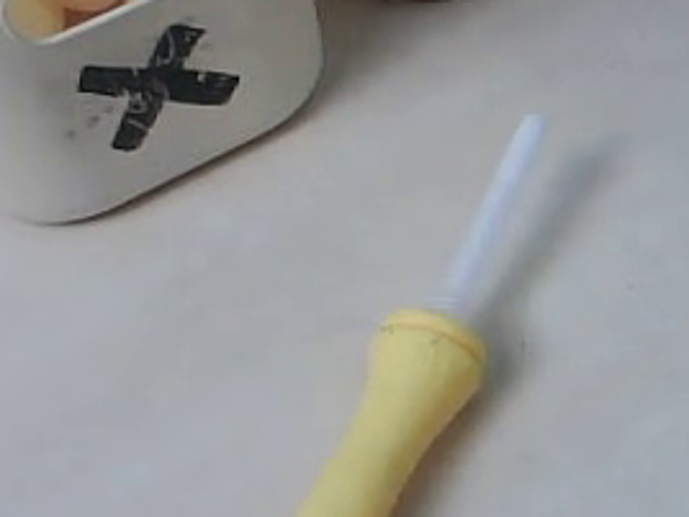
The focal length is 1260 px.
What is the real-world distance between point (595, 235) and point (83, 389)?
20.0 cm

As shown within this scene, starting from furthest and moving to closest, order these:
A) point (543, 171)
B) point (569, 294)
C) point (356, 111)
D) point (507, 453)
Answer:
point (356, 111) → point (543, 171) → point (569, 294) → point (507, 453)

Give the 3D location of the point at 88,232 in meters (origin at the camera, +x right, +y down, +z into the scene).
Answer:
(-0.102, -0.010, 0.533)

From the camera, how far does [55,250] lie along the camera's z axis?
1.736 feet

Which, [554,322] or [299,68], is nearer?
[554,322]

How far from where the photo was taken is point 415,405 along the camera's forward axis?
41.4 centimetres

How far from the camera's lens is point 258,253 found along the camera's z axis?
1.674 feet

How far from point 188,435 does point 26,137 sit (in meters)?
0.126

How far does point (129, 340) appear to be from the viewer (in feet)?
1.618

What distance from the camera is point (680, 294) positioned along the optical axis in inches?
18.11

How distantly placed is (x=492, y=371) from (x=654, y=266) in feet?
0.251

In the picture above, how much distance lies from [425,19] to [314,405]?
0.689 ft

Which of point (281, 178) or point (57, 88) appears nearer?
point (57, 88)

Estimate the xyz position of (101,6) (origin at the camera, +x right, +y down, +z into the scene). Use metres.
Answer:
(-0.103, -0.108, 0.574)

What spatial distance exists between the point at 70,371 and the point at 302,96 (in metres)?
0.150

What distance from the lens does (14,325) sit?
50.8 cm

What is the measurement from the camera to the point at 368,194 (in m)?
0.520

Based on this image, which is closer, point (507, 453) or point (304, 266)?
point (507, 453)

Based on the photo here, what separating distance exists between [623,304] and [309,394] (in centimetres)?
12.0

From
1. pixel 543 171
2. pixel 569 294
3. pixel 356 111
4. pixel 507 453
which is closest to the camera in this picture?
pixel 507 453

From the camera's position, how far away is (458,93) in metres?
0.548

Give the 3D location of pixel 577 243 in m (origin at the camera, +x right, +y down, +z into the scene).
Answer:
(0.090, -0.006, 0.484)

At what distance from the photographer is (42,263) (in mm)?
526
